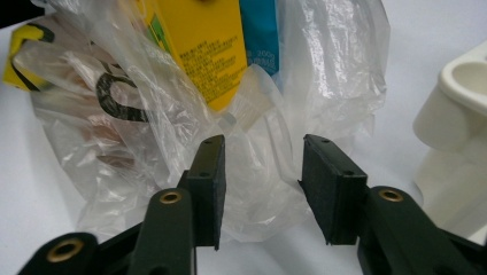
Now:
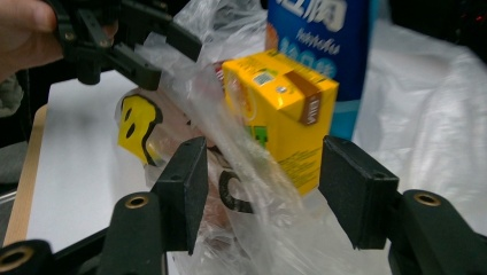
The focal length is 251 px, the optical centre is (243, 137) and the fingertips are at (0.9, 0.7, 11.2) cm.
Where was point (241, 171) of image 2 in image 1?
[137, 76]
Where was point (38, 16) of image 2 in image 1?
out of view
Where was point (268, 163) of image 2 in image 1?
[170, 68]
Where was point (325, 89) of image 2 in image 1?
out of view
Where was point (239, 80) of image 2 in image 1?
out of view
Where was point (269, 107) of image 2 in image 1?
out of view
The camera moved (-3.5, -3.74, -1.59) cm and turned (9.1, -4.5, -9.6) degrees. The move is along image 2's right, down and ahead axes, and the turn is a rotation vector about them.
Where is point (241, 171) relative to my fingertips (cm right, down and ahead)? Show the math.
Same point in image 1: (137, 76)
Lens distortion: small
Corrected for the turn = (137, 76) rotated by (-9.1, 4.5, 9.6) degrees = (170, 104)
Shift in x = 170 - 241 = -71 px
Pixels from centre = 170 - 243 = -73 px
Depth = (focal length * move right - pixels from centre * move ahead) / shift = (251 * (-3.5) - (-73) * (-1.59)) / (-71) = (-878.5 - 116.07) / (-71) = -994.57 / (-71) = 14.0 cm
Right of the camera = (x - centre x) * depth / focal length = (241 - 243) * 14.0 / 251 = -0.1 cm
Down from the camera = (y - centre y) * depth / focal length = (171 - 137) * 14.0 / 251 = 1.9 cm
Offset = (right, down, depth) - fingertips = (-0.1, 1.9, 14.0) - (0.9, 0.7, 11.2) = (-1.0, 1.2, 2.8) cm
Between the fingers? no
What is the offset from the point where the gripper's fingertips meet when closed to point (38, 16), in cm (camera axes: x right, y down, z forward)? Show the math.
Same point in image 1: out of view, so can't triangulate
Depth by eye: about 19.8 cm
Right of the camera: about -16.3 cm
Down from the camera: about -9.7 cm
Offset = (right, down, depth) - fingertips = (-16.3, -9.7, 19.8) - (0.9, 0.7, 11.2) = (-17.2, -10.4, 8.6) cm
Between the fingers? no
